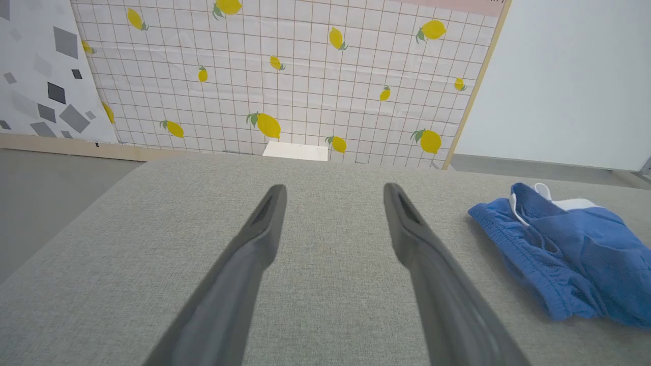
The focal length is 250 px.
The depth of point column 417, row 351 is 17.1 cm.
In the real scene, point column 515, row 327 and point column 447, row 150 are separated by 80.9 cm, point to point.
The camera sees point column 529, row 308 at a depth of 20.2 cm.
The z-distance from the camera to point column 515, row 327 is 18.8 cm.
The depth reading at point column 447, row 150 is 91.0 cm.
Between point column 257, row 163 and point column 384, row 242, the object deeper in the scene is point column 257, row 163.
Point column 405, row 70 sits 76.6 cm from the camera.
